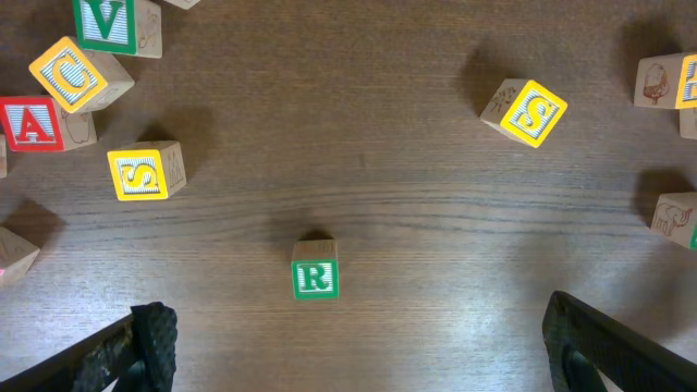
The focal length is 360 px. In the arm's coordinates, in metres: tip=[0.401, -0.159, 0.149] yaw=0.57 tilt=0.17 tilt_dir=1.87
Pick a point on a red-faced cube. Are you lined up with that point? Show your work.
Red-faced cube: at (45, 130)
Where the gripper would land: (337, 179)
Gap right in the image ≈ -0.165 m
Gap up in the image ≈ 0.037 m
Image right, in the arm's axes = (cos(yaw), sin(yaw)) = (cos(0.57), sin(0.57)) = (0.842, 0.540)
Image up, in the arm's axes = (-sin(yaw), cos(yaw)) = (-0.540, 0.842)
Move = gap right * image right + gap up * image up = -0.165 * (0.842, 0.540) + 0.037 * (-0.540, 0.842) = (-0.159, -0.058) m
Target = tip + move = (0.401, -0.159) + (-0.159, -0.058) = (0.242, -0.217) m
Length of the move = sqrt((-0.159)^2 + (-0.058)^2) = 0.169 m
Lined up (within 0.02 m)? 0.169 >= 0.02, so no
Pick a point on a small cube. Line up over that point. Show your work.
Small cube: at (146, 163)
Where the gripper would land: (337, 179)
Gap right in the image ≈ -0.112 m
Gap up in the image ≈ 0.017 m
Image right, in the arm's axes = (cos(yaw), sin(yaw)) = (cos(0.57), sin(0.57)) = (0.842, 0.540)
Image up, in the arm's axes = (-sin(yaw), cos(yaw)) = (-0.540, 0.842)
Move = gap right * image right + gap up * image up = -0.112 * (0.842, 0.540) + 0.017 * (-0.540, 0.842) = (-0.103, -0.046) m
Target = tip + move = (0.401, -0.159) + (-0.103, -0.046) = (0.298, -0.205) m
Length of the move = sqrt((-0.103)^2 + (-0.046)^2) = 0.113 m
Lined up before the move (within 0.02 m)? 0.113 >= 0.02, so no
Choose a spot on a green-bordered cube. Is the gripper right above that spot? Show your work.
Green-bordered cube: at (673, 222)
Where the gripper would land: (337, 179)
Gap right in the image ≈ 0.240 m
Gap up in the image ≈ -0.028 m
Image right, in the arm's axes = (cos(yaw), sin(yaw)) = (cos(0.57), sin(0.57)) = (0.842, 0.540)
Image up, in the arm's axes = (-sin(yaw), cos(yaw)) = (-0.540, 0.842)
Move = gap right * image right + gap up * image up = 0.240 * (0.842, 0.540) + (-0.028) * (-0.540, 0.842) = (0.217, 0.106) m
Target = tip + move = (0.401, -0.159) + (0.217, 0.106) = (0.618, -0.053) m
Length of the move = sqrt(0.217^2 + 0.106^2) = 0.242 m
Lined up (within 0.02 m)? 0.242 >= 0.02, so no
